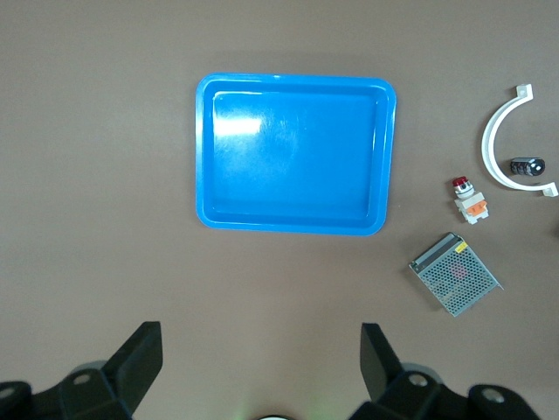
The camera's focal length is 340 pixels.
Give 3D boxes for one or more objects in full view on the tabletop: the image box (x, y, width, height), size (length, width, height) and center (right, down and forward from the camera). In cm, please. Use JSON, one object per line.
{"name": "black cylindrical part", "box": [510, 158, 35, 18], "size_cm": [3.0, 2.7, 5.3], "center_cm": [41.7, -7.5, 56.6]}
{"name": "metal power supply", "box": [410, 233, 92, 84], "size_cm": [12.5, 10.0, 4.2], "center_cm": [31.4, 11.5, 60.9]}
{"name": "blue plastic tray", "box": [196, 74, 201, 161], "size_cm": [32.8, 26.2, 2.9], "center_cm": [2.4, -9.3, 59.2]}

